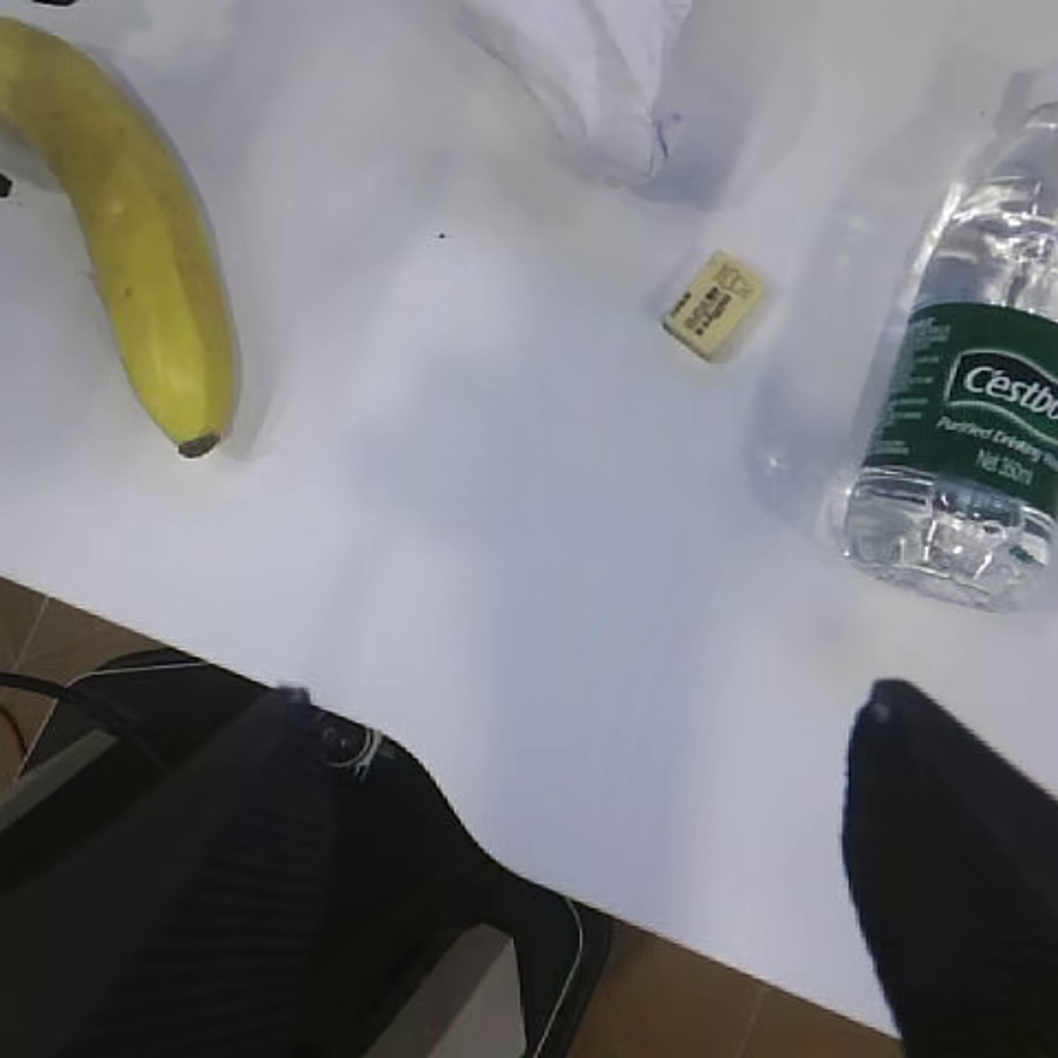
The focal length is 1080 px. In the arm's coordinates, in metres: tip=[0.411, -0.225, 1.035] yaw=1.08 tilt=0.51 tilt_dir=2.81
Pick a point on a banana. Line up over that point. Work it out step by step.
Banana: at (1, 71)
Going straight down, the gripper lands at: (633, 619)
Error right in the image ≈ -0.217 m
Error up in the image ≈ 0.191 m
Image right, in the arm's axes = (cos(yaw), sin(yaw)) = (cos(1.08), sin(1.08)) = (0.471, 0.882)
Image up, in the arm's axes = (-sin(yaw), cos(yaw)) = (-0.882, 0.471)
Move = error right × image right + error up × image up = -0.217 × (0.471, 0.882) + 0.191 × (-0.882, 0.471) = (-0.271, -0.101) m
New position = tip + move = (0.411, -0.225) + (-0.271, -0.101) = (0.140, -0.326) m
Distance to move = √((-0.271)² + (-0.101)²) = 0.289 m
Lined up before the move (within 0.02 m)? 0.289 ≥ 0.02, so no
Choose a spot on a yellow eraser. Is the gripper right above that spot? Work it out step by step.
Yellow eraser: at (726, 292)
Going straight down, the gripper lands at: (633, 619)
Error right in the image ≈ 0.033 m
Error up in the image ≈ 0.112 m
Image right, in the arm's axes = (cos(yaw), sin(yaw)) = (cos(1.08), sin(1.08)) = (0.471, 0.882)
Image up, in the arm's axes = (-sin(yaw), cos(yaw)) = (-0.882, 0.471)
Move = error right × image right + error up × image up = 0.033 × (0.471, 0.882) + 0.112 × (-0.882, 0.471) = (-0.083, 0.082) m
New position = tip + move = (0.411, -0.225) + (-0.083, 0.082) = (0.328, -0.143) m
Distance to move = √((-0.083)² + 0.082²) = 0.117 m
Lined up (within 0.02 m)? 0.117 ≥ 0.02, so no
